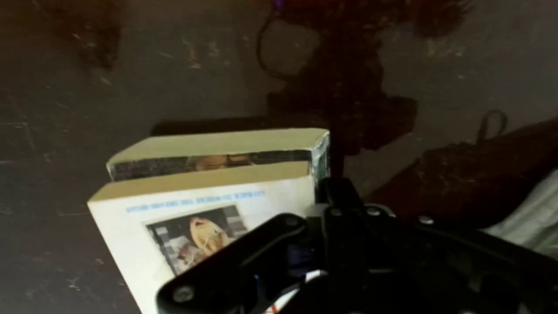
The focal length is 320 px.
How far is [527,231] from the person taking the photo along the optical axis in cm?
18.1

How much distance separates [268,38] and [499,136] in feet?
0.417

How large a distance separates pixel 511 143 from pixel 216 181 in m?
0.151

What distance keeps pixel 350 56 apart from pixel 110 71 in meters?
0.125

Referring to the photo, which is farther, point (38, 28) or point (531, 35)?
point (38, 28)

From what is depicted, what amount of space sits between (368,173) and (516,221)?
8.7cm

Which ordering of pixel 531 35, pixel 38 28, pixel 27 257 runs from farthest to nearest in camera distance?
pixel 27 257 → pixel 38 28 → pixel 531 35

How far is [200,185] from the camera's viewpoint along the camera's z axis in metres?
0.147

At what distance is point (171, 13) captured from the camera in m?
0.154

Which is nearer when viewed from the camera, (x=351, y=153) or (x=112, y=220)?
(x=112, y=220)

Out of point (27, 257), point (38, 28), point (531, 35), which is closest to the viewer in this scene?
point (531, 35)

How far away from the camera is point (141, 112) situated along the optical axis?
0.586ft

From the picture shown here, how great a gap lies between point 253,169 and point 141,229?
0.205 feet

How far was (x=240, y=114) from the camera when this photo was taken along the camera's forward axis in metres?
0.173

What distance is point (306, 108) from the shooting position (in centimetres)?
16.8

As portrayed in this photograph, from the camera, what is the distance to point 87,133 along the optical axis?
0.189m

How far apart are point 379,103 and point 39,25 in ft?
0.584

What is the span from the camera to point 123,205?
0.150m

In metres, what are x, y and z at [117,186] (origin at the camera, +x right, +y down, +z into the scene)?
(-0.080, 0.013, 0.158)

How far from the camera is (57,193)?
211 mm

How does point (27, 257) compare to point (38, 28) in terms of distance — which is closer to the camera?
point (38, 28)

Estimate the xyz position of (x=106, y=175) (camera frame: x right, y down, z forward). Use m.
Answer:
(-0.110, 0.010, 0.201)

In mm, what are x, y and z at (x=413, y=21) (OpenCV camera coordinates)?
(60, -63, 145)
